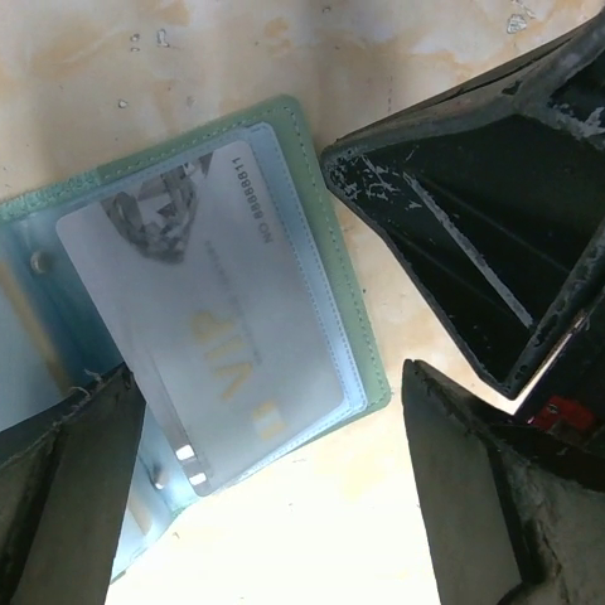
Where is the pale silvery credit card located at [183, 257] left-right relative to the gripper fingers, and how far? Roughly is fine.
left: 2 centimetres

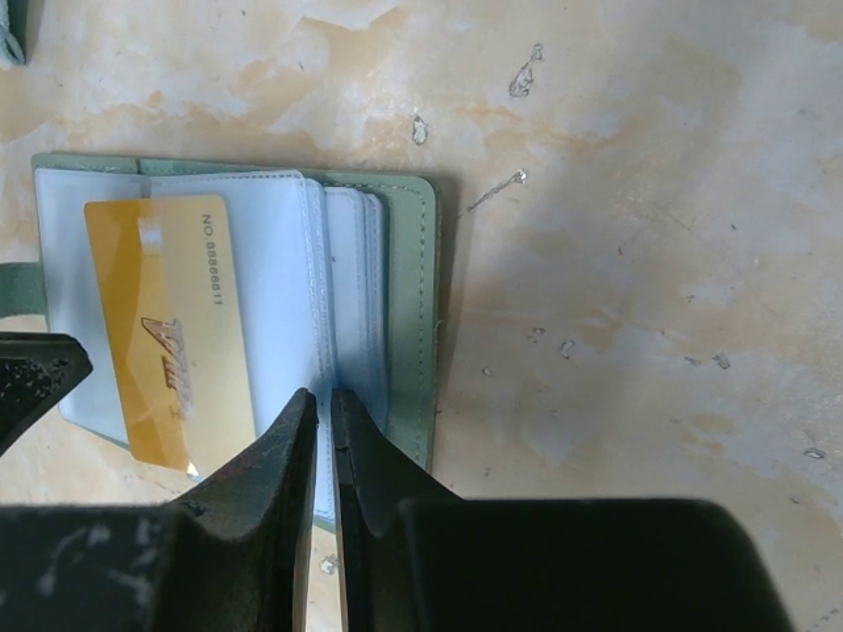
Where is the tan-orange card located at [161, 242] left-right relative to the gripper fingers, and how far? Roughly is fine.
left: 5 centimetres

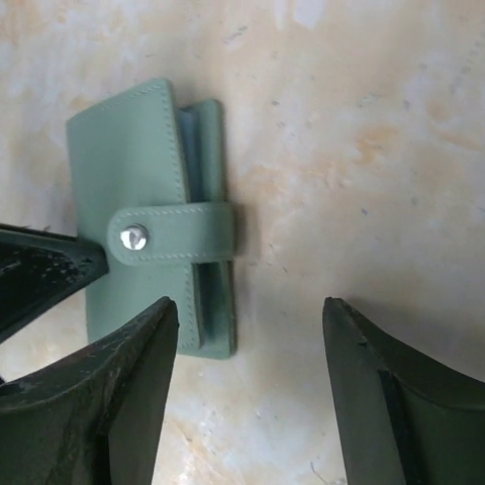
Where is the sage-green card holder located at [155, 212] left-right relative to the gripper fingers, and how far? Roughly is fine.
left: 4 centimetres

